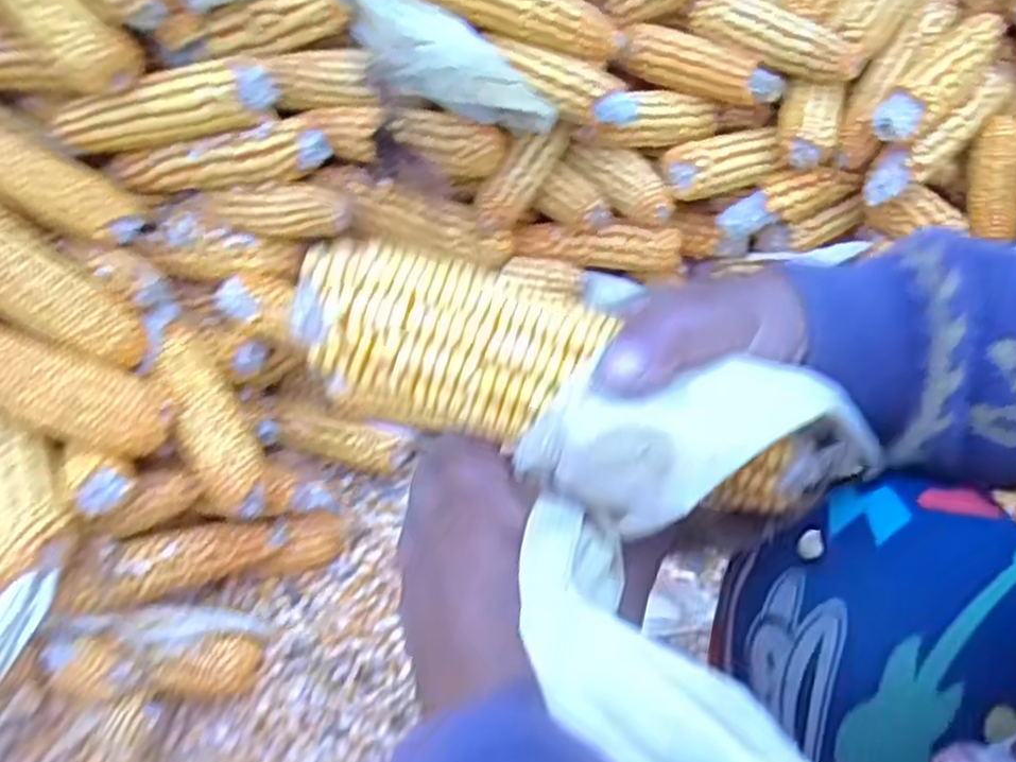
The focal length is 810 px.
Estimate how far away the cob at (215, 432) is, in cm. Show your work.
Opposite edges: (165, 330), (257, 516)
True span ~ 15.7 cm
Apparent span = sqrt((257 - 165)**2 + (516 - 330)**2) = 208 px
Distance = focal length * true span / apparent span = 810 * 15.7 / 208 = 61.1 cm
